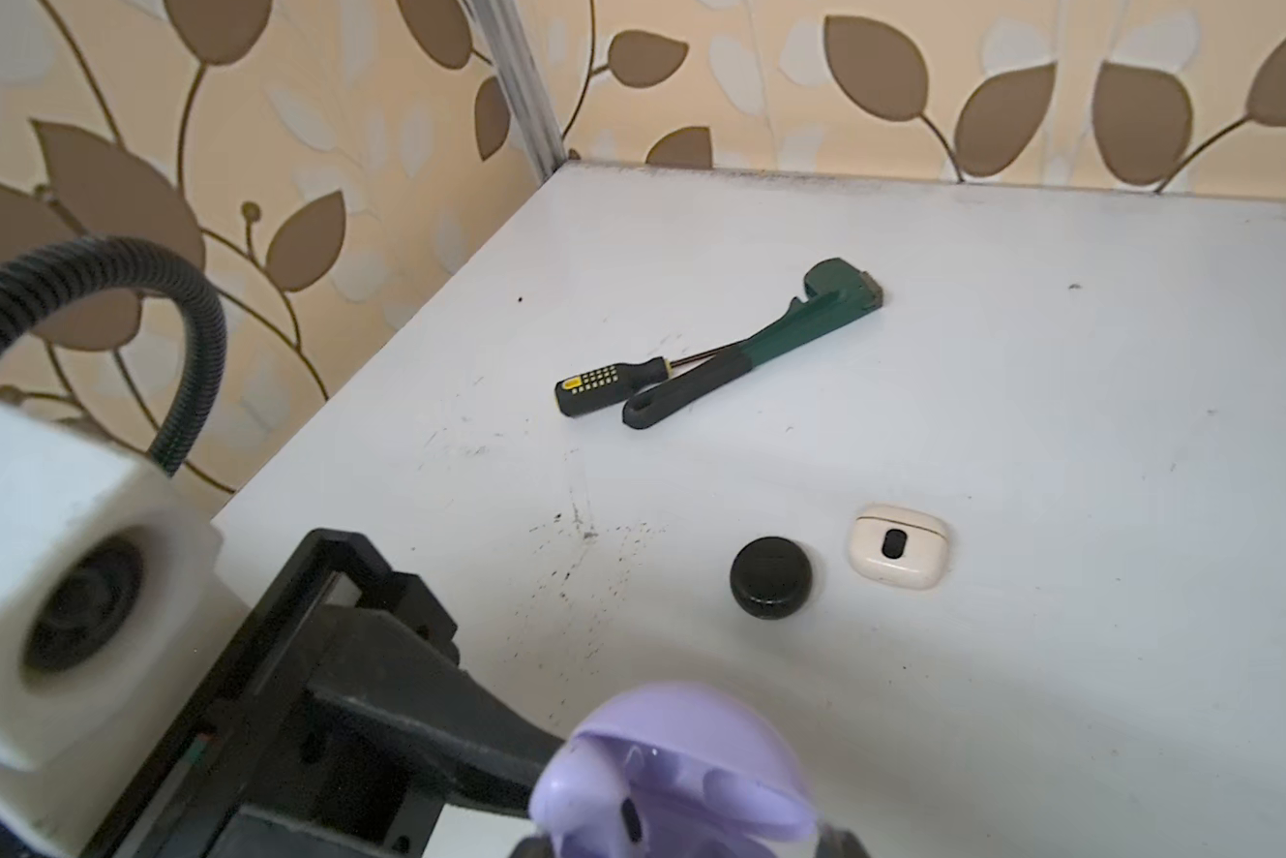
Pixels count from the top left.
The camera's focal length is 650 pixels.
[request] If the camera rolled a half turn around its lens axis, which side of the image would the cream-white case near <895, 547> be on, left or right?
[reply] left
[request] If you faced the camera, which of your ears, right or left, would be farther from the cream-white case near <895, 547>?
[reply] right
